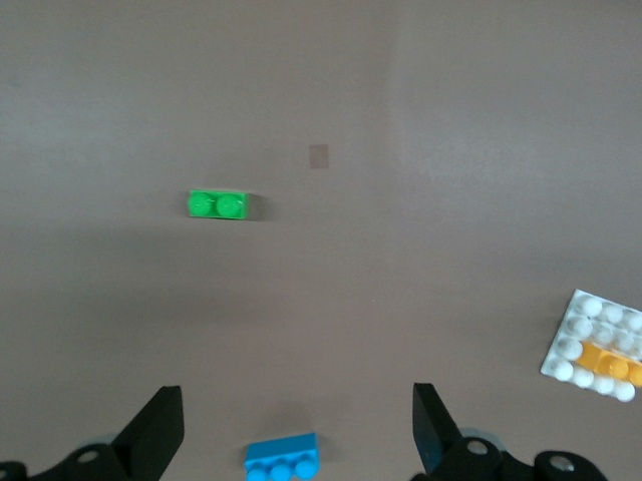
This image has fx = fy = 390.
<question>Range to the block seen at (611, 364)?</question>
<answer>0.530 m, roughly.</answer>
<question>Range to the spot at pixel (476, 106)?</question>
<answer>0.490 m, roughly.</answer>
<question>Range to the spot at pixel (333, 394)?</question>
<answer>0.538 m, roughly.</answer>
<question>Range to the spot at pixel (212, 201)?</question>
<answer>0.452 m, roughly.</answer>
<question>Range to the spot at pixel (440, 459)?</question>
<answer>0.114 m, roughly.</answer>
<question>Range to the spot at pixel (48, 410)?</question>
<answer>0.525 m, roughly.</answer>
